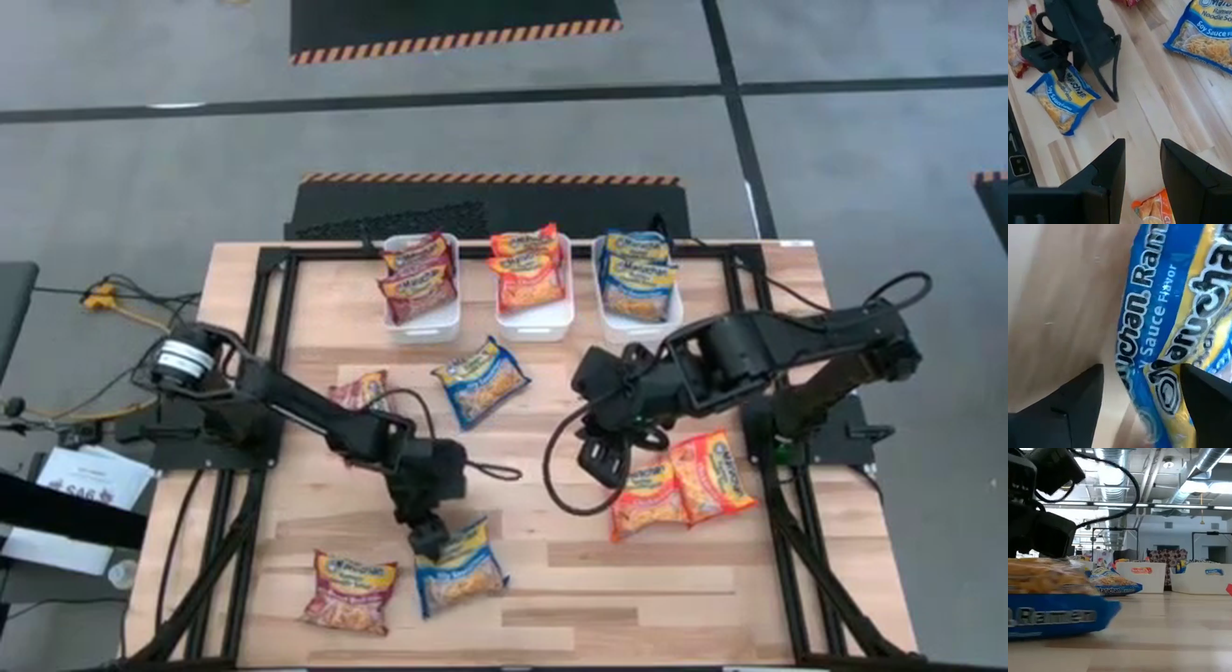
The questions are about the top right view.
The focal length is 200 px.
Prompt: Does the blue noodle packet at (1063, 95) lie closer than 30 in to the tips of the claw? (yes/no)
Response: Yes.

